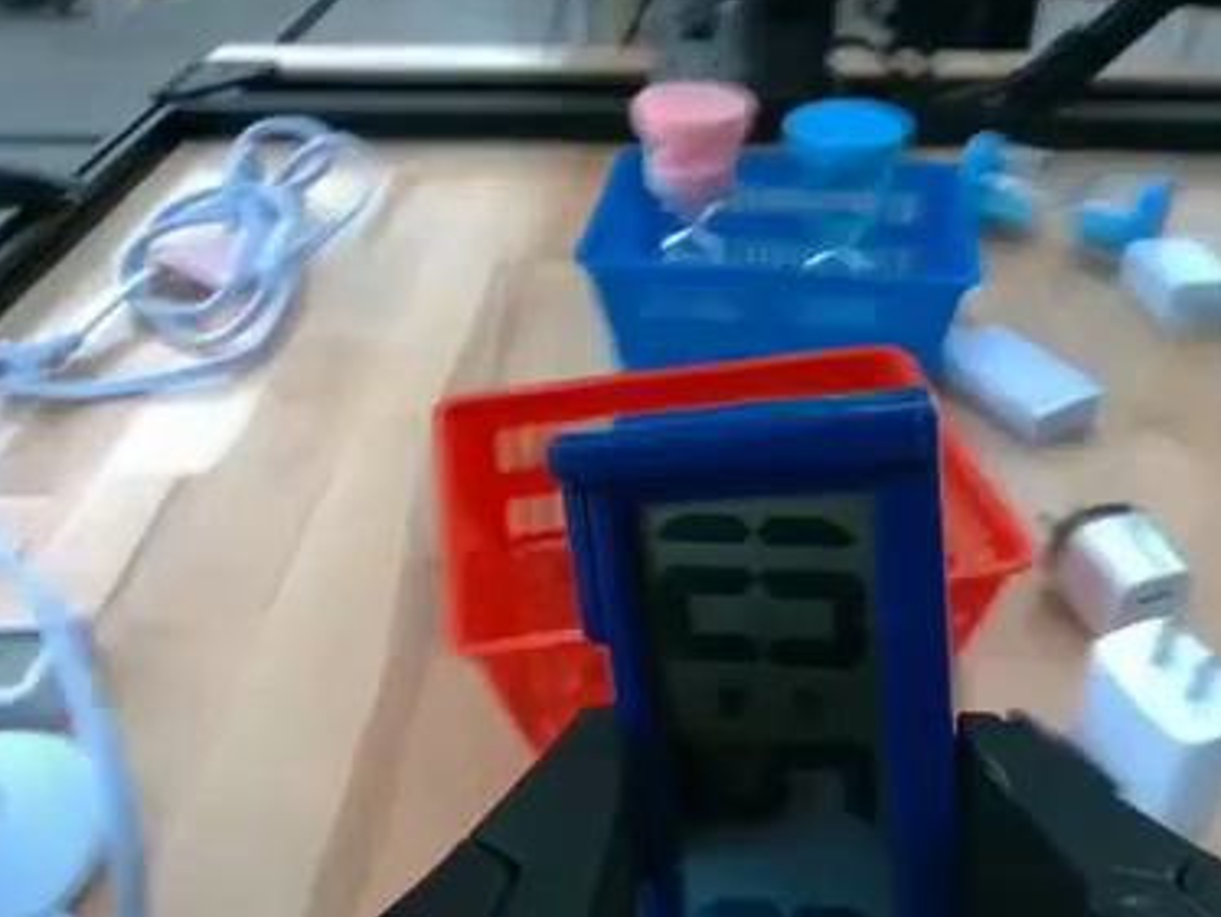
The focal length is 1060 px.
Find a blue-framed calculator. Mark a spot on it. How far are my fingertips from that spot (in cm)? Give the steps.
Where the fingertips would meet: pixel (825, 759), depth ≈ 11.0 cm
Blue-framed calculator: pixel (768, 713), depth ≈ 9.3 cm
Ahead = object depth − fingertip depth = 9.3 − 11.0 = -1.7 cm
Right of the fingertips ≈ -0.6 cm
Down from the fingertips ≈ -0.7 cm
Total distance = √(ahead² + right² + down²) = √((-1.7)² + (-0.6)² + (-0.7)²) = 1.9 cm
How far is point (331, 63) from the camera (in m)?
0.668
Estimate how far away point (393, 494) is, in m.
0.381
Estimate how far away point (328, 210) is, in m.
0.543
